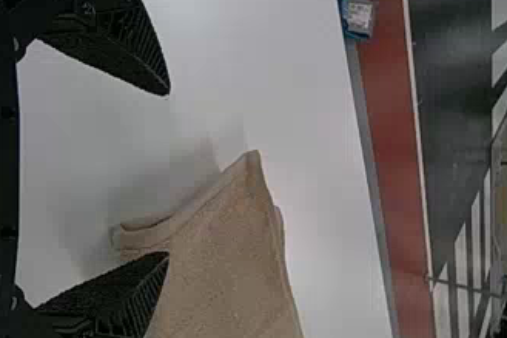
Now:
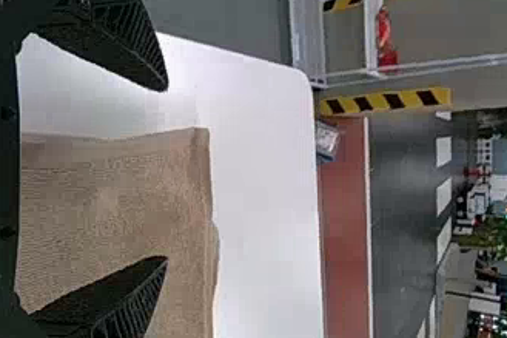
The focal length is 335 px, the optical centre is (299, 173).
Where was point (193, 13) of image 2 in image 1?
out of view
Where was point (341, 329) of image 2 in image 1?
[394, 206]
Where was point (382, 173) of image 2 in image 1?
[427, 47]
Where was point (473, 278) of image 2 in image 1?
out of view
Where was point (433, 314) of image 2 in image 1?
[488, 185]
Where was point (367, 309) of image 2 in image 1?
[419, 186]
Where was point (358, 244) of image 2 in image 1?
[405, 125]
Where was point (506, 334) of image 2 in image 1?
out of view
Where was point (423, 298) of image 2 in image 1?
[476, 171]
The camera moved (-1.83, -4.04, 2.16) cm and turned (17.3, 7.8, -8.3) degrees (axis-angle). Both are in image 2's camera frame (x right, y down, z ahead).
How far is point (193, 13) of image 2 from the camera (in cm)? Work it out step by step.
Match in image 1: out of view, so can't triangulate
Estimated depth ≈ 138.5 cm
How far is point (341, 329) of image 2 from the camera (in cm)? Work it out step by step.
Match in image 1: (394, 206)
Lens distortion: small
Without the rotation = (394, 206) rotated by (-17.3, -7.8, 8.3) degrees = (338, 323)
Disparity in y = 323 - 329 = -6 px, too small to triangulate
Estimated depth ≈ 265.3 cm
